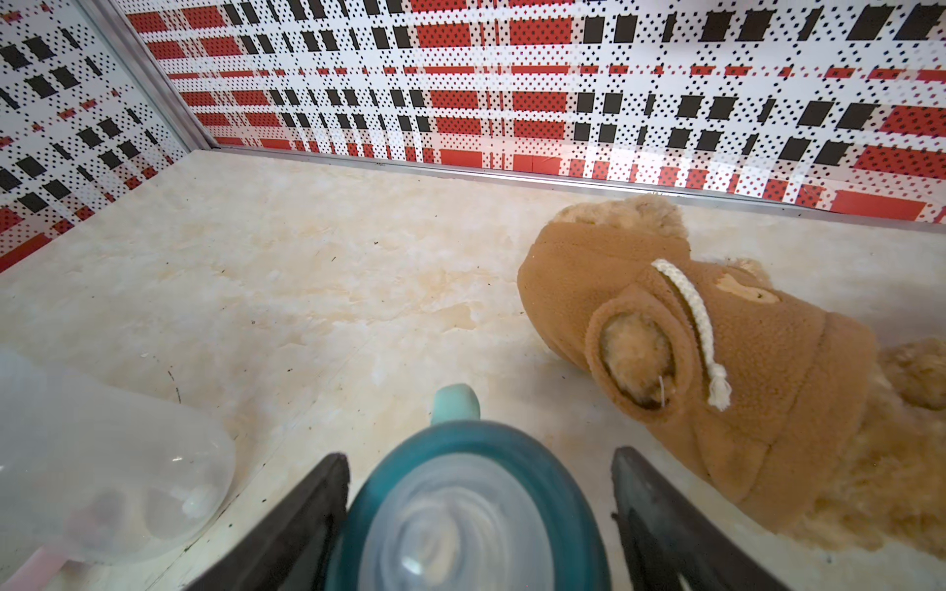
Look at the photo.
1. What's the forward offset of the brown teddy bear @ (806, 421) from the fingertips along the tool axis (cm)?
~3.4 centimetres
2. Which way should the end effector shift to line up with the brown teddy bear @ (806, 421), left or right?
Right
